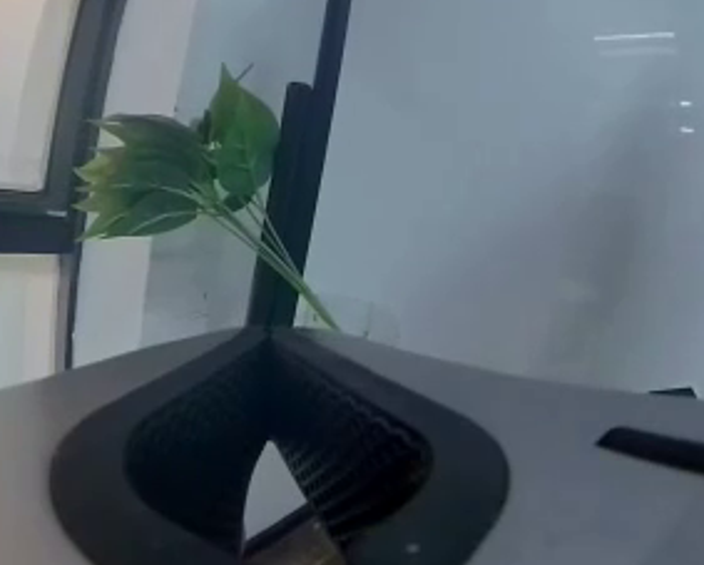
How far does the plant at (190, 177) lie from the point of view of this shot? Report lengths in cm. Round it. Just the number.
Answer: 25
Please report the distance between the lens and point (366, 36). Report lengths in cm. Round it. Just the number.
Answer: 26
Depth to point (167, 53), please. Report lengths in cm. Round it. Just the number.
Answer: 35
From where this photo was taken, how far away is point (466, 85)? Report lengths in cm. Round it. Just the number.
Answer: 28
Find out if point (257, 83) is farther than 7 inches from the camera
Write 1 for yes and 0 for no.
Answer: 1
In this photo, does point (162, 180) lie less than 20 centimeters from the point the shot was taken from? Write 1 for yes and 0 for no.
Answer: 0
